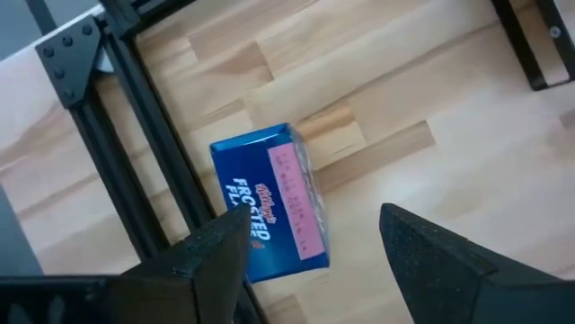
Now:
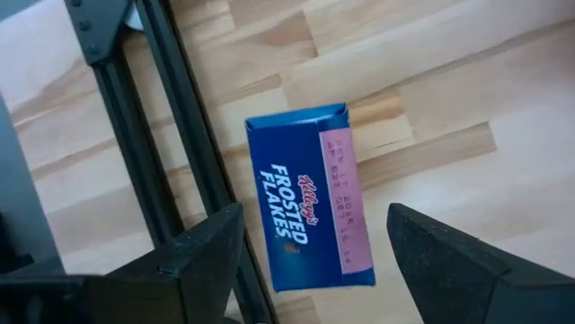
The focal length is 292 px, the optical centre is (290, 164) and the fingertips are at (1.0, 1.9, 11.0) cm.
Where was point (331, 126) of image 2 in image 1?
[278, 143]
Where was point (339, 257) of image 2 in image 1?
[296, 247]
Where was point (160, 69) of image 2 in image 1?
[133, 105]
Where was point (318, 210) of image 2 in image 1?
[275, 211]
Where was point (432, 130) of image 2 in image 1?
[380, 133]
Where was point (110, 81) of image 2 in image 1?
[87, 121]
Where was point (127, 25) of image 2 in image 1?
[98, 69]
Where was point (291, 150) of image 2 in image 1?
[248, 165]
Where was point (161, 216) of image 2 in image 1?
[148, 238]
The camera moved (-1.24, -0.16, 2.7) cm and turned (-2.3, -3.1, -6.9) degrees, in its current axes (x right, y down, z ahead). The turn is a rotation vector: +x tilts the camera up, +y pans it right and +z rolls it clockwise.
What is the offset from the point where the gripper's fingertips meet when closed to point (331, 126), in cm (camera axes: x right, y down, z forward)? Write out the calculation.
In image 1: (278, 143)
Lens distortion: small
With the camera's turn undone = (278, 143) rotated by (2.3, 3.1, 6.9) degrees = (297, 131)
Parallax in x = 297 − 331 = -34 px
Pixels from centre = 297 − 290 = 7 px
Depth = (focal length × move right − pixels from centre × move ahead) / parallax = (292 × (-1.24) − 7 × 2.7) / (-34) = (-362.08 − 18.9) / (-34) = -380.98 / (-34) = 11.2 cm
Right of the camera = (x − centre x) × depth / focal length = (331 − 290) × 11.2 / 292 = 1.6 cm
Down from the camera = (y − centre y) × depth / focal length = (126 − 164) × 11.2 / 292 = -1.5 cm
Offset = (right, down, depth) − fingertips = (1.6, -1.5, 11.2) − (1.0, 1.9, 11.0) = (0.6, -3.4, 0.2) cm
Would the fingertips close on that exact spot? no
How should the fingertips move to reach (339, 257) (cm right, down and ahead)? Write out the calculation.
In image 1: (296, 247)
Lens distortion: small
With the camera's turn undone = (296, 247) rotated by (2.3, 3.1, 6.9) degrees = (302, 236)
Parallax in x = 302 − 339 = -37 px
Pixels from centre = 302 − 290 = 12 px
Depth = (focal length × move right − pixels from centre × move ahead) / parallax = (292 × (-1.24) − 12 × 2.7) / (-37) = (-362.08 − 32.4) / (-37) = -394.48 / (-37) = 10.7 cm
Right of the camera = (x − centre x) × depth / focal length = (339 − 290) × 10.7 / 292 = 1.8 cm
Down from the camera = (y − centre y) × depth / focal length = (257 − 164) × 10.7 / 292 = 3.4 cm
Offset = (right, down, depth) − fingertips = (1.8, 3.4, 10.7) − (1.0, 1.9, 11.0) = (0.8, 1.5, -0.3) cm
Would the fingertips close on that exact spot? maybe
